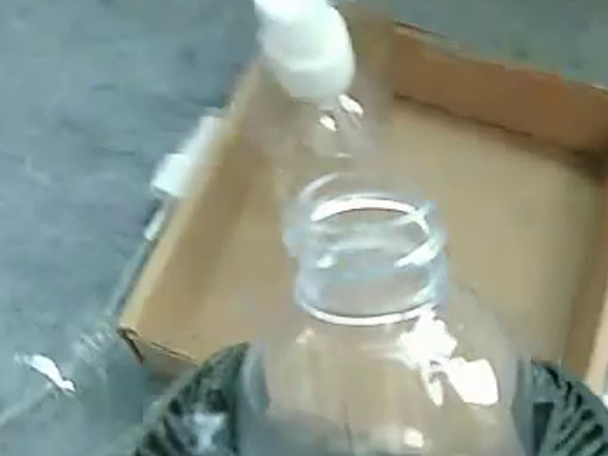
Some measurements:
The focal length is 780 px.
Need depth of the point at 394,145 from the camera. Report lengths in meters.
About 0.334 m.
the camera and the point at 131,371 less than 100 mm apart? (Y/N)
N
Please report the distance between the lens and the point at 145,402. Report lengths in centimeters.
Roughly 29.2 cm from the viewpoint.
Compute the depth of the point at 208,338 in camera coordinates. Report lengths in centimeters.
30.0 cm, roughly.
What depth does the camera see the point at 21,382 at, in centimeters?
Approximately 29.9 cm.
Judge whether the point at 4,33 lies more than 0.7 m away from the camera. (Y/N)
N
